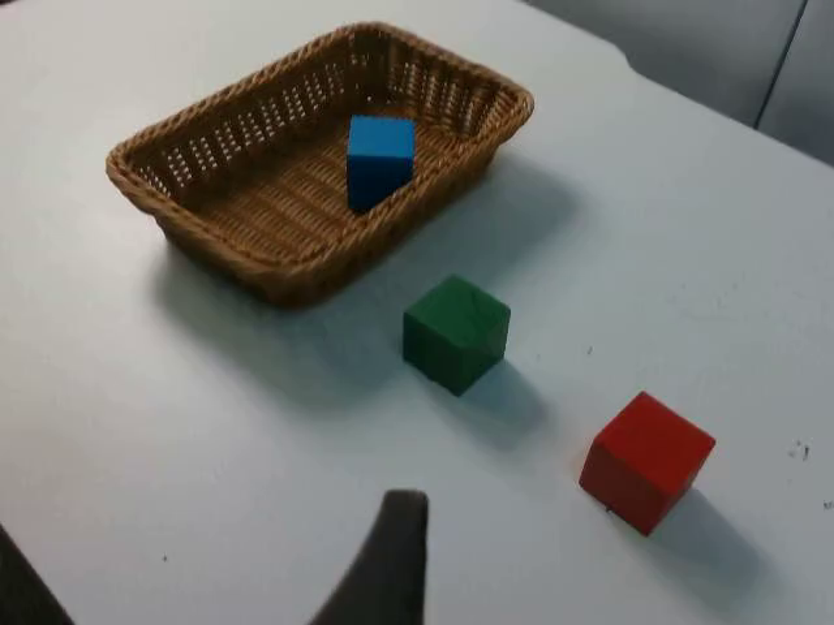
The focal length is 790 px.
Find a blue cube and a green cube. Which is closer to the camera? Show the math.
Blue cube: pixel (379, 156), depth ~ 58.4 cm
Green cube: pixel (455, 332), depth ~ 48.9 cm
Compare the depths: 48.9 < 58.4
Closer to the camera: green cube
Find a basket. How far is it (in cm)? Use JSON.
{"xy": [293, 261], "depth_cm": 49.9}
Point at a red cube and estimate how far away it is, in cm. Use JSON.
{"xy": [645, 458], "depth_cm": 43.4}
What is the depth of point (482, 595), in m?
0.433
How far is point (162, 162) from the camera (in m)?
0.597
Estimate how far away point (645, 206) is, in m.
0.659
